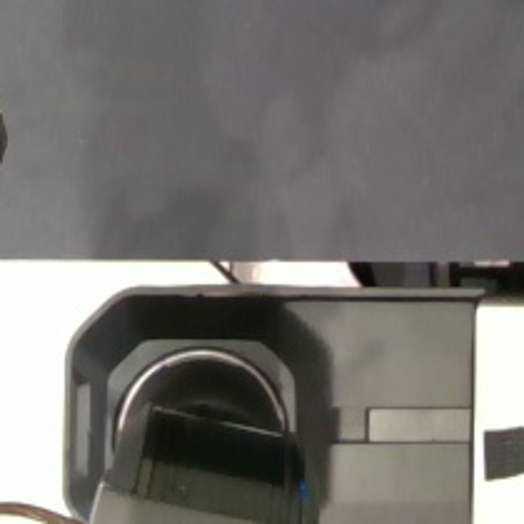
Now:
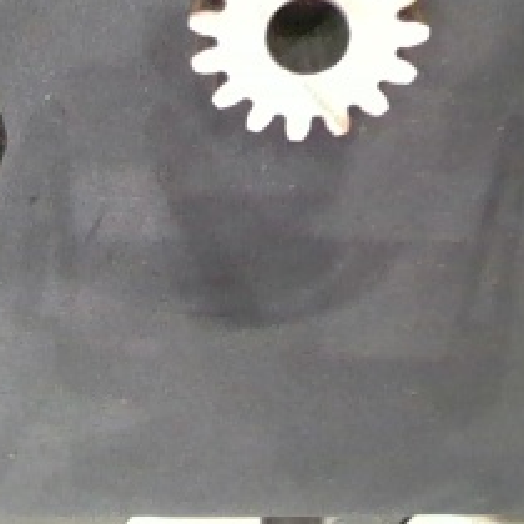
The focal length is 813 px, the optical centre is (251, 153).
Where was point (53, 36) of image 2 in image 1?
out of view
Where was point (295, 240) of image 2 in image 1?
out of view
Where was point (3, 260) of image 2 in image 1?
[514, 55]
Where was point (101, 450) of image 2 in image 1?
out of view
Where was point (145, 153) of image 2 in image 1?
out of view
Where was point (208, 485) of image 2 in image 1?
out of view
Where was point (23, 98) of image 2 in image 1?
out of view
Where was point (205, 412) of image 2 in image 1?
out of view
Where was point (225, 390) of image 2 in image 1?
out of view
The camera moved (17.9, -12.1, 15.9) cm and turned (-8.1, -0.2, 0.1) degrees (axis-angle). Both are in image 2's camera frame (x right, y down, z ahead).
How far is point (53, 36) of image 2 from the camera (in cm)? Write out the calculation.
Same point in image 1: out of view, so can't triangulate
Estimated depth ≈ 16.5 cm
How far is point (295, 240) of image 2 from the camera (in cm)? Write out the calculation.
Same point in image 1: out of view, so can't triangulate
Estimated depth ≈ 19.5 cm
